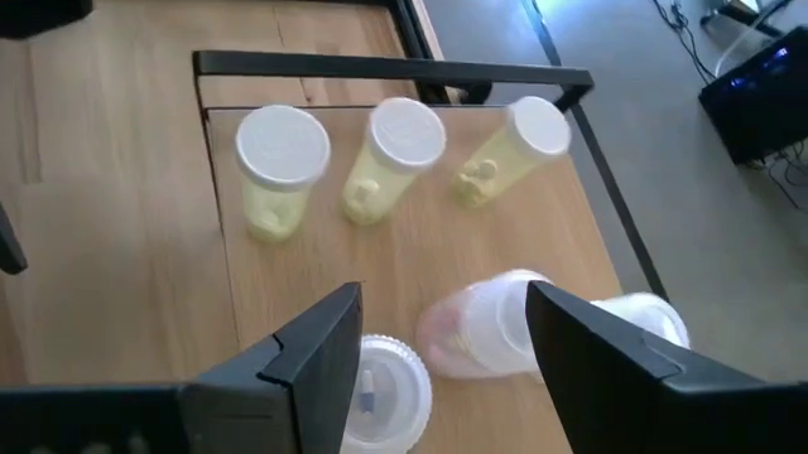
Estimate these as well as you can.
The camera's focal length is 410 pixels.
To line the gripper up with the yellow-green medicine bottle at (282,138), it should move 4.9 centimetres to the left and 3.8 centimetres up.
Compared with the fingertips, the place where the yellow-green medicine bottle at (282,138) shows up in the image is higher.
